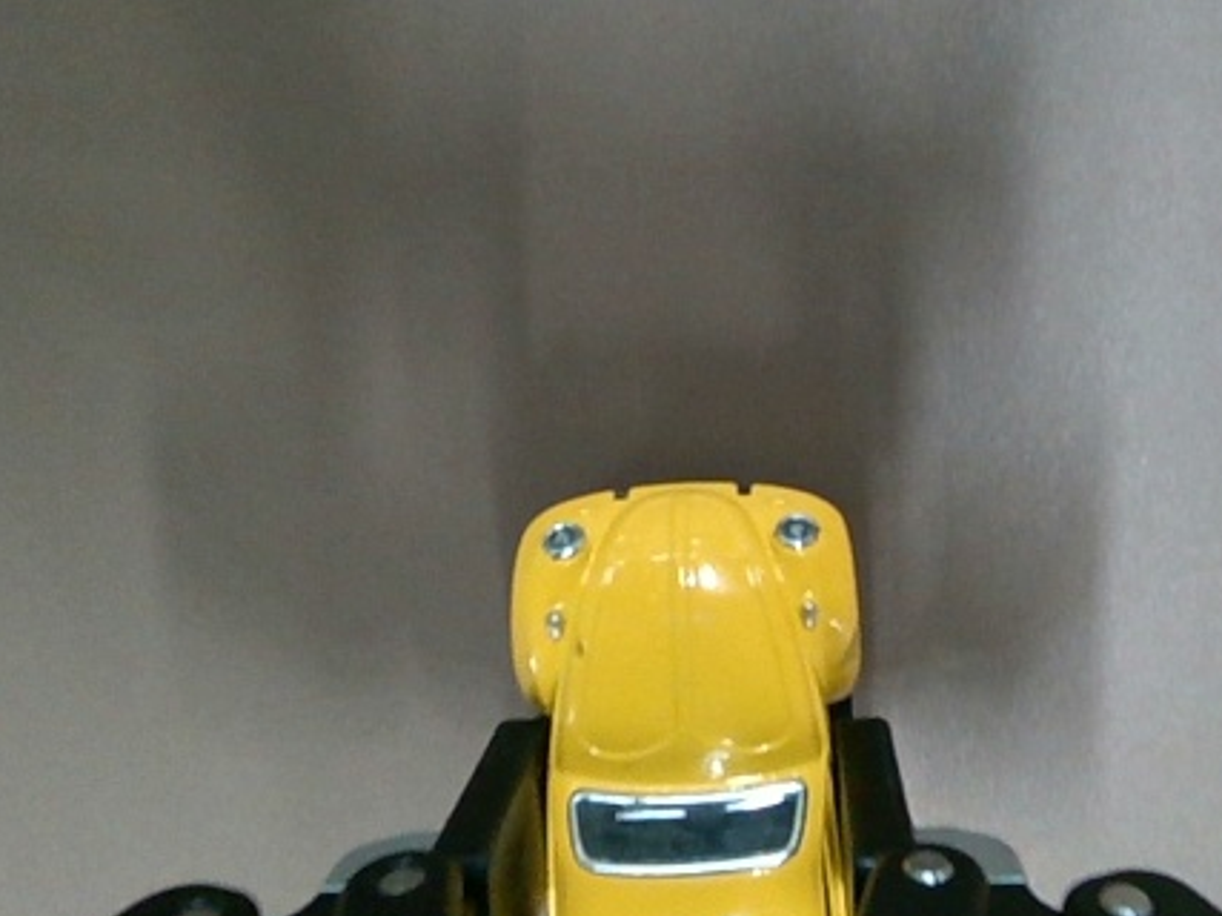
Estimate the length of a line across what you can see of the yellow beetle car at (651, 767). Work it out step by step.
Actual size ≈ 3.4 cm
Edges: (550, 767), (828, 767)
Size in the image = 828 - 550 = 278 px
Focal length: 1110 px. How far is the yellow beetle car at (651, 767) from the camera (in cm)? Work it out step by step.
Distance = focal length * actual size / size in the image = 1110 * 3.4 / 278 = 13.6 cm
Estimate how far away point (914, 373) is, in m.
0.161
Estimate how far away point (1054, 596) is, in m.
0.164
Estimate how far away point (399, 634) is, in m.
0.170
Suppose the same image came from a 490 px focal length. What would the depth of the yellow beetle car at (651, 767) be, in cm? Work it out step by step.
Distance = focal length * actual size / size in the image = 490 * 3.4 / 278 = 6.0 cm
